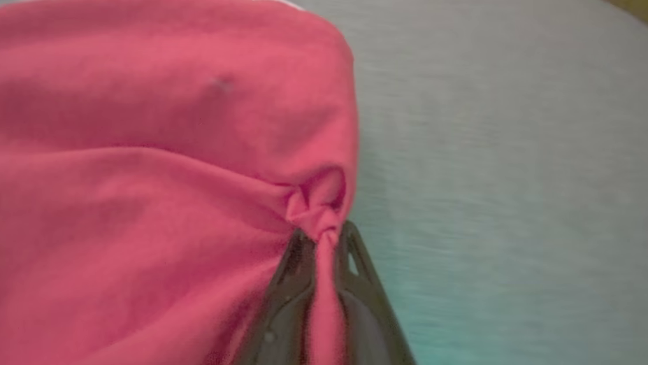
> Compute the depth of the surface at <418, 105> in camera coordinates. No need to be exact. Tell me briefly.
Approximately 17 centimeters.
> I want to know how far the surface at <623, 296> is from the surface at <418, 105>. No need to be exact. Tell me briefly.
roughly 12 centimeters
> Which is farther out, the surface at <565, 269> or the surface at <646, 48>? Tell me briefly.
The surface at <646, 48>, by depth.
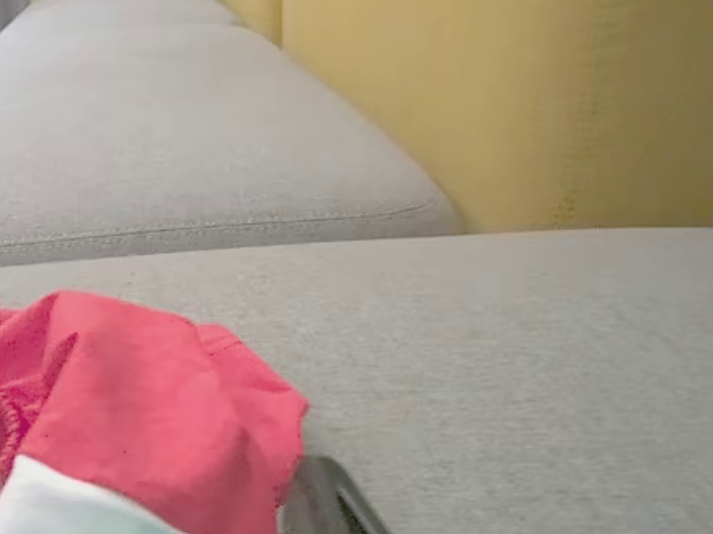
> Compute the depth of the surface at <659, 23> in camera coordinates. No need to be exact. Tell me briefly.
Approximately 61 centimeters.
> I want to know how far the surface at <616, 303> is from the surface at <157, 53>. No need to be exact. Tell me briefly.
roughly 93 centimeters
> Which is farther out, the surface at <581, 284> or the surface at <251, 176>? Tell me briefly.
The surface at <251, 176>, by depth.
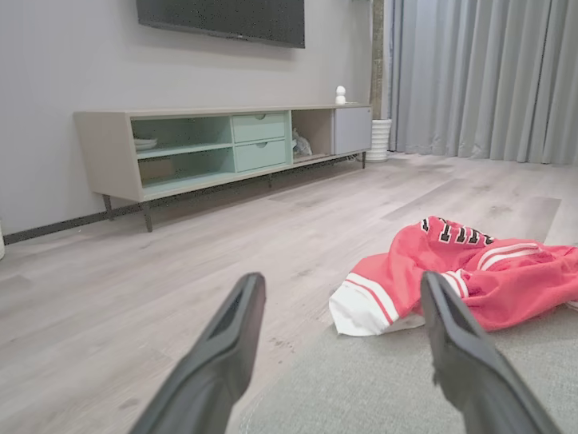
> Compute the depth of the surface at <22, 260> in camera coordinates. No need to be exact. Tell me briefly.
Approximately 159 centimeters.
> I want to know how far the surface at <130, 183> is from the surface at <497, 43>. No need to be exact. Tell me briefly.
roughly 327 centimeters
> Which is farther out, the surface at <136, 143> or the surface at <572, 36>? Tell me briefly.
The surface at <572, 36>, by depth.
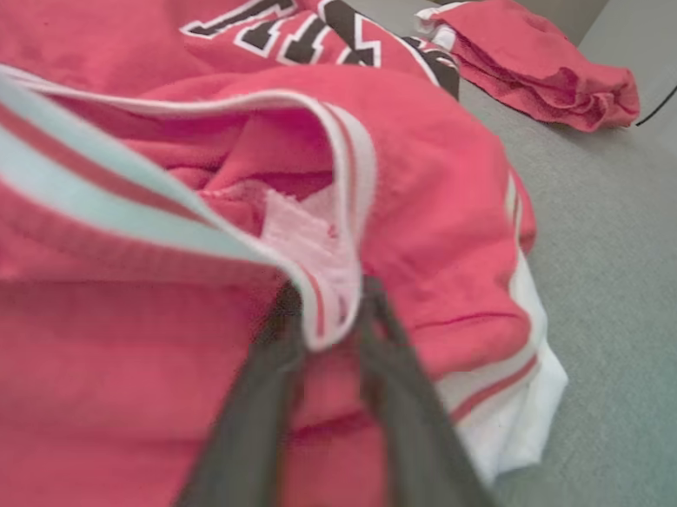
> Compute the depth of the surface at <149, 96> in camera coordinates. No need to be exact. Tell me briefly.
Approximately 12 centimeters.
> I want to know how far the surface at <353, 46> is from the surface at <59, 20>. No need to be exact. Tell me briefly.
roughly 9 centimeters
> Which is farther out, the surface at <59, 20> or the surface at <353, 46>? Tell me briefly.
The surface at <353, 46>, by depth.
